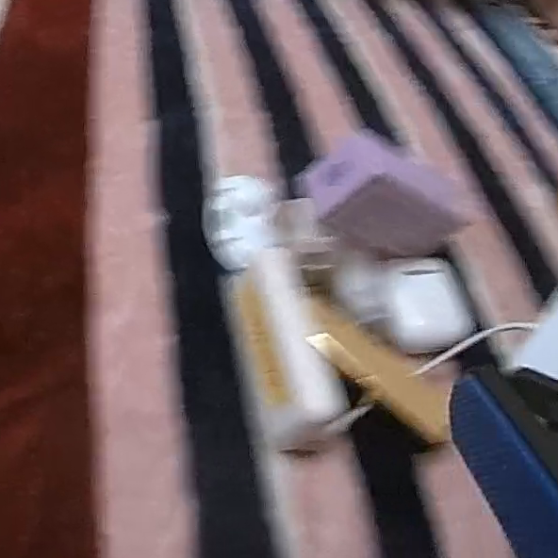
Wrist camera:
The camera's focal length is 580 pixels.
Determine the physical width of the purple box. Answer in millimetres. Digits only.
49
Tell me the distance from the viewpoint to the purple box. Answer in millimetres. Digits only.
239
